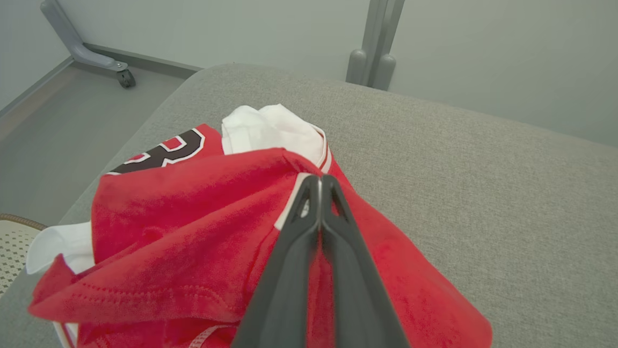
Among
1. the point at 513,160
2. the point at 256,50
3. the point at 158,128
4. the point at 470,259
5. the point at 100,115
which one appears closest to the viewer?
the point at 470,259

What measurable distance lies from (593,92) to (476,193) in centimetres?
55.7

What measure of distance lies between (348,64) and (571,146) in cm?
45.3

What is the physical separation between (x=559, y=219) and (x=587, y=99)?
532mm

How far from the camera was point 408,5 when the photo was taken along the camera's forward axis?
18.90 inches

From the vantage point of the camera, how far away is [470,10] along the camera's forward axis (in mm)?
456

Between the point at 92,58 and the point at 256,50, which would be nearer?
the point at 256,50

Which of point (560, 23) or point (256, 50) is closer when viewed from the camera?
point (560, 23)

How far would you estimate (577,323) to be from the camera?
16.5 centimetres

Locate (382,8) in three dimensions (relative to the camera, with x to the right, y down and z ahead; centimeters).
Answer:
(14.2, -31.8, 49.2)

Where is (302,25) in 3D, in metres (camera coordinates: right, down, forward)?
(-0.015, -0.321, 0.558)

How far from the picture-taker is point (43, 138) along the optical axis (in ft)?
2.338

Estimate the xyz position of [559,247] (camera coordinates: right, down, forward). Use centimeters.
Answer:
(19.1, 5.6, 19.1)

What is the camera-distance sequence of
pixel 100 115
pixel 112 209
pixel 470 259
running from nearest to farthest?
pixel 112 209, pixel 470 259, pixel 100 115

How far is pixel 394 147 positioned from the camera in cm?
24.8

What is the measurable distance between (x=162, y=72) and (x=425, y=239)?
0.896m

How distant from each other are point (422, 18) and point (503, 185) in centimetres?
41.4

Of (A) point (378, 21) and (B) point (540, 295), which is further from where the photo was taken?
(A) point (378, 21)

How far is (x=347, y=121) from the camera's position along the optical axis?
0.880 ft

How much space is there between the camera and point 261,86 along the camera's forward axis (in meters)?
0.313

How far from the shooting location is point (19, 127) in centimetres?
73.4

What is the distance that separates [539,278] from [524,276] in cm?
1.1

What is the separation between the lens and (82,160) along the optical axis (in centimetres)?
67.3
